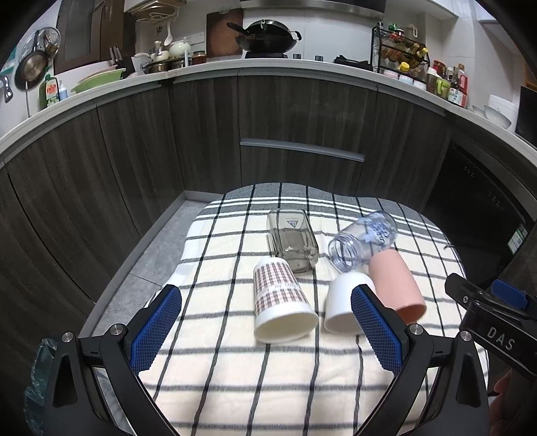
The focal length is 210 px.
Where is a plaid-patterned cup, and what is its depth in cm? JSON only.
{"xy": [282, 302], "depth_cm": 20.3}
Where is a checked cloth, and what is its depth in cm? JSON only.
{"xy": [235, 379], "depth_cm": 19.0}
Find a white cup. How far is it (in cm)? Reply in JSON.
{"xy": [342, 308], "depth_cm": 20.1}
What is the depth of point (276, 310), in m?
0.196
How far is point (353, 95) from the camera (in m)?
0.664
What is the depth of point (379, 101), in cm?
64.6
